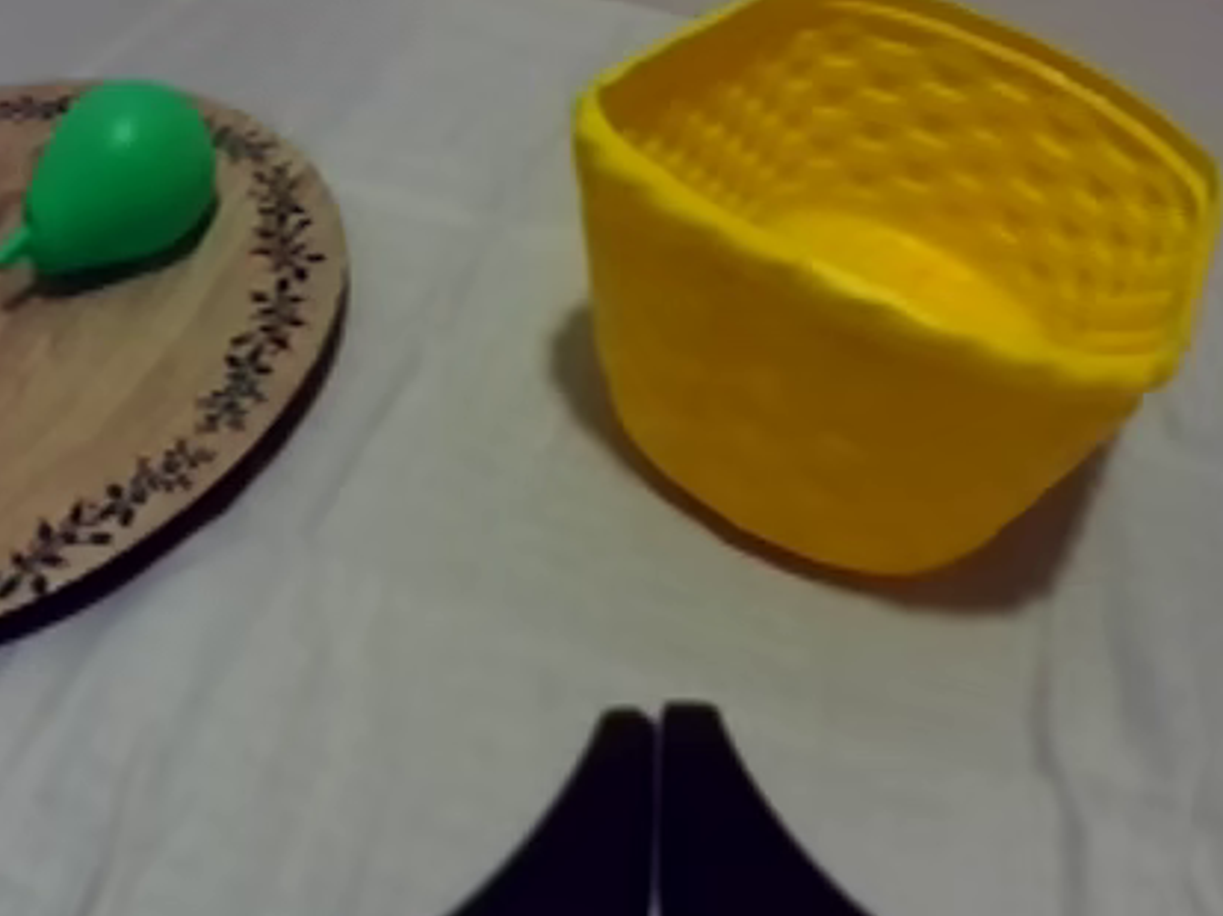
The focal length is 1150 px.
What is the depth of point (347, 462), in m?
0.34
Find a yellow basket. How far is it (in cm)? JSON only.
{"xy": [902, 214], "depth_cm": 46.7}
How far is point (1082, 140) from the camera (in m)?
0.42
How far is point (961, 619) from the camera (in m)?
0.35
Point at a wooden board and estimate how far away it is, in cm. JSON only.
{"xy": [75, 403], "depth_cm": 32.8}
